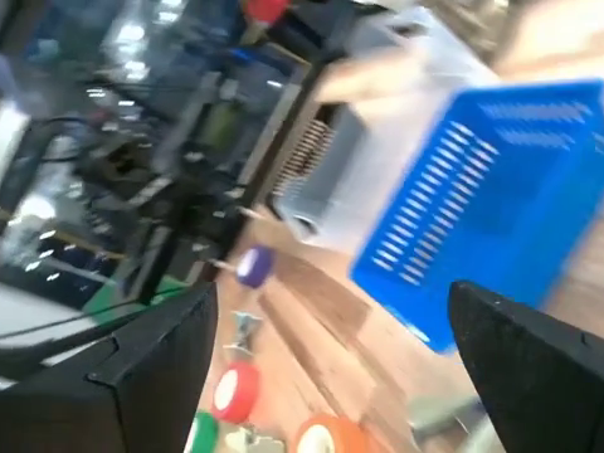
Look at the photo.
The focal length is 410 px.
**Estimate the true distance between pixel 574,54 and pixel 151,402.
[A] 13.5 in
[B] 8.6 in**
A

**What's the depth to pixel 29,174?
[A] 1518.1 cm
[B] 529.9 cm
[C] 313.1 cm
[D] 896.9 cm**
C

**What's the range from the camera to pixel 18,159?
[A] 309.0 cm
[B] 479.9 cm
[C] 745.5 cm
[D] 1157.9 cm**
A

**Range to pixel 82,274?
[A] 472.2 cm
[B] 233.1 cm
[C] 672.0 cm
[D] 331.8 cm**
D

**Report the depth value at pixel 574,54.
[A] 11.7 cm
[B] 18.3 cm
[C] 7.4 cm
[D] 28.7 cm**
D

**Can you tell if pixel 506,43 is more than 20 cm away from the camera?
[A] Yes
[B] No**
A

